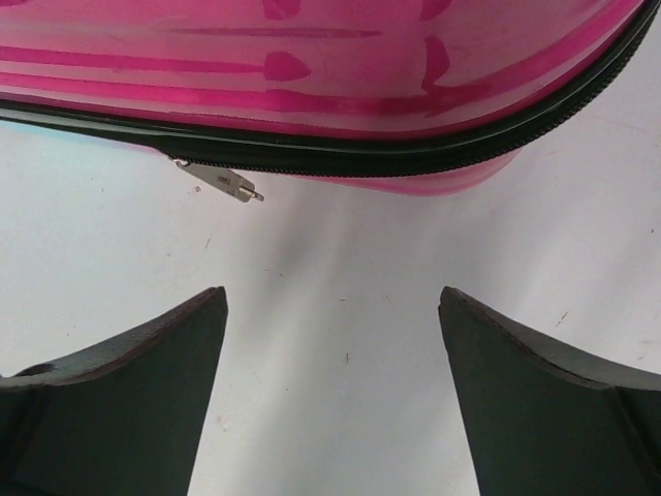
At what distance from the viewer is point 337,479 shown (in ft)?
0.73

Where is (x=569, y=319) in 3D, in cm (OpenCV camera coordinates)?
(12.5, 3.8, 20.8)

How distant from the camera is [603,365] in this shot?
77 mm

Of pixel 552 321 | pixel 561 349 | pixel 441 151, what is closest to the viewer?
pixel 561 349

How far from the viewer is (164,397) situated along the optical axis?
97mm

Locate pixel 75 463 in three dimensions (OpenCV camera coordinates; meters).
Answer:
(-0.043, 0.036, 0.066)

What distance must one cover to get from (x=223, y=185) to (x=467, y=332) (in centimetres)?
19.5

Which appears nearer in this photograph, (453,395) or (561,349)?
(561,349)

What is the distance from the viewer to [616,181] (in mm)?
212

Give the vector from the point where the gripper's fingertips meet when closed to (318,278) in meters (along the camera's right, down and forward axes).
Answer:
(-0.007, 0.001, 0.092)

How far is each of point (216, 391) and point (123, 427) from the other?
0.18m

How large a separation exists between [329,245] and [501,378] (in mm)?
158

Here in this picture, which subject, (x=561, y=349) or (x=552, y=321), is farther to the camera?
(x=552, y=321)

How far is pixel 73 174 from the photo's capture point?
0.955 feet

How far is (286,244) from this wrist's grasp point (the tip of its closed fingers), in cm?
10.5

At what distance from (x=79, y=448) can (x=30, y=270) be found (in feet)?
0.94

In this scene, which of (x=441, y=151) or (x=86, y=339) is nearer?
(x=441, y=151)

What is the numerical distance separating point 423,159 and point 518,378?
78 millimetres

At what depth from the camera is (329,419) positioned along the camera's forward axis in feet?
0.75

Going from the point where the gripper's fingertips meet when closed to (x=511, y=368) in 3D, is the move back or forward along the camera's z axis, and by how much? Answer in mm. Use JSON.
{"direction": "back", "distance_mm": 61}

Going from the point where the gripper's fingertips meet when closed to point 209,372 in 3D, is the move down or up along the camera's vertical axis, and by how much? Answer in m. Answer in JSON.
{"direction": "down", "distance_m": 0.024}

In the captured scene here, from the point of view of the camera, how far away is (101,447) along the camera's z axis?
7.1 cm

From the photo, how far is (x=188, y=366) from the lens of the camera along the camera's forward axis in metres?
0.11

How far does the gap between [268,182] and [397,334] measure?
4.88 inches

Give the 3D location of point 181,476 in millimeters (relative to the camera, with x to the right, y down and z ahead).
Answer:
(-41, 62, 107)

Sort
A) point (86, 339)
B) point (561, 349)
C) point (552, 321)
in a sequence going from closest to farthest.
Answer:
1. point (561, 349)
2. point (552, 321)
3. point (86, 339)

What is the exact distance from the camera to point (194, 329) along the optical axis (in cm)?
11.7
